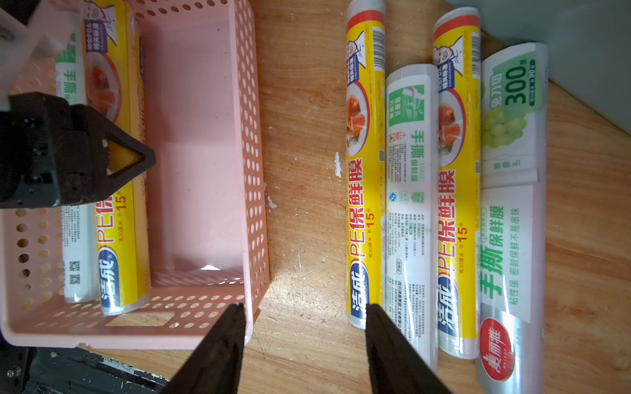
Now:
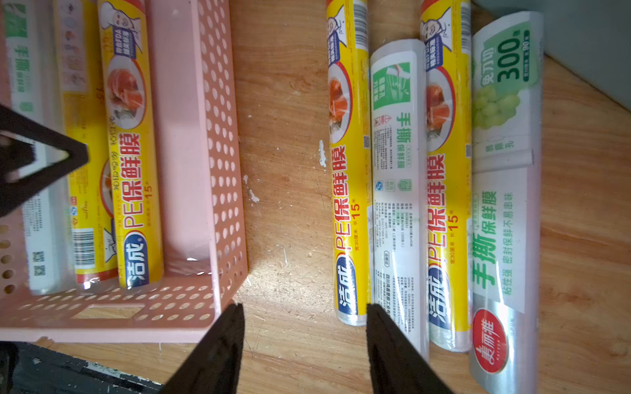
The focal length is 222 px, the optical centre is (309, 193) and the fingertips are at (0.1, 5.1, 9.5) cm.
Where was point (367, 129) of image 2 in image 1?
[382, 144]
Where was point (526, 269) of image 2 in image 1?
[532, 281]
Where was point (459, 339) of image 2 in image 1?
[467, 346]
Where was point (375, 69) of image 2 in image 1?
[391, 89]
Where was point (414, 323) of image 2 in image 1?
[424, 329]
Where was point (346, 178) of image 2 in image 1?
[361, 188]
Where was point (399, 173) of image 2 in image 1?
[412, 186]
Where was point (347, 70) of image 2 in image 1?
[366, 90]
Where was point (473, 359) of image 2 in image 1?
[479, 366]
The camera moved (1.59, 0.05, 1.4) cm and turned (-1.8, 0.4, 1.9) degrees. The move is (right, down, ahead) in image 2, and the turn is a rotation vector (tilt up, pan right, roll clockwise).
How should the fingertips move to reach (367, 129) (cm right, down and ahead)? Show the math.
In image 1: (382, 144)
Lens distortion: small
Without the rotation = (382, 144) rotated by (1.8, -0.4, -1.9) degrees = (379, 134)
Shift in x = 379 − 367 = 12 px
Pixels from centre = 379 − 309 = 70 px
Depth = (focal length × move right − pixels from centre × move ahead) ÷ shift = (222 × 1.59 − 70 × 1.4) ÷ 12 = (352.98 − 98) ÷ 12 = 254.98 ÷ 12 = 21.2 cm
Right of the camera ≈ 5.6 cm
Down from the camera ≈ -5.8 cm
Offset = (right, down, depth) − fingertips = (5.6, -5.8, 21.2) − (0.1, 5.1, 9.5) = (5.5, -10.9, 11.7) cm
Between the fingers? no
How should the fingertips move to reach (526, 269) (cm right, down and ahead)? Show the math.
In image 1: (532, 281)
Lens distortion: small
Without the rotation = (532, 281) rotated by (1.8, -0.4, -1.9) degrees = (529, 265)
Shift in y = 265 − 269 = -4 px, too small to triangulate
Estimated depth ≈ 18.1 cm
Right of the camera ≈ 17.8 cm
Down from the camera ≈ 5.8 cm
Offset = (right, down, depth) − fingertips = (17.8, 5.8, 18.1) − (0.1, 5.1, 9.5) = (17.7, 0.7, 8.6) cm
Between the fingers? no
